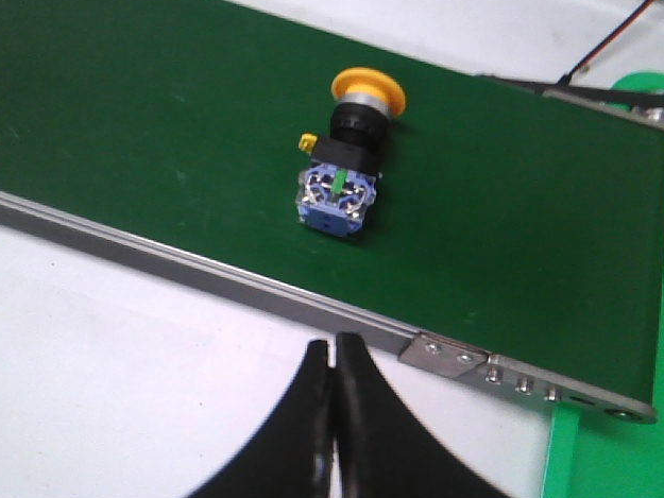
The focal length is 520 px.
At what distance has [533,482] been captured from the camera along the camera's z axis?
0.294m

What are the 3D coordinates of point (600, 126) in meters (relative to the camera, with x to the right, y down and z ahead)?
(0.149, -0.068, 0.291)

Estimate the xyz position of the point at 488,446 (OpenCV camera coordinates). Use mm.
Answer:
(88, 111, 299)

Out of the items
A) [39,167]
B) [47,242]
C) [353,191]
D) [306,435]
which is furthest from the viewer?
[47,242]

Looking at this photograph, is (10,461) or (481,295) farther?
(10,461)

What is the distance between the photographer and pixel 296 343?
1.023ft

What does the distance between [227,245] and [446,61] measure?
231 millimetres

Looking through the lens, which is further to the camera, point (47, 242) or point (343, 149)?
point (47, 242)

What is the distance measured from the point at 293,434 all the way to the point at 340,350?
30 mm

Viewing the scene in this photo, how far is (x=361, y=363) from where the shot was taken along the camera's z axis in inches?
3.90

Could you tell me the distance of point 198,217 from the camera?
0.260 metres

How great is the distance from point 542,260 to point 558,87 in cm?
11.5

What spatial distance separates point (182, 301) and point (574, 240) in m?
0.221

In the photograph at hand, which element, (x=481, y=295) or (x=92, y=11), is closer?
(x=481, y=295)

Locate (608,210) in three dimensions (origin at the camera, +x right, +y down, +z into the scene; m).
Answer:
(0.144, -0.020, 0.275)

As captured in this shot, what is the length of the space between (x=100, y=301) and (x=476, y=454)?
0.767 feet

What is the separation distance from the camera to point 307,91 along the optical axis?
28.7 cm

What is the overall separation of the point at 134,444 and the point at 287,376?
8.9 centimetres

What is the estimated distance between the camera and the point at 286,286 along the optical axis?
253 millimetres

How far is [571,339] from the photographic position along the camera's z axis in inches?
9.89

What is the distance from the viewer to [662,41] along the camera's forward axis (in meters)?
0.403

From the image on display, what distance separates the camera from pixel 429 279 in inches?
10.12

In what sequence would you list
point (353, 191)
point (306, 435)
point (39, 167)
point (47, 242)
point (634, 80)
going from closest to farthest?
point (306, 435)
point (353, 191)
point (39, 167)
point (47, 242)
point (634, 80)
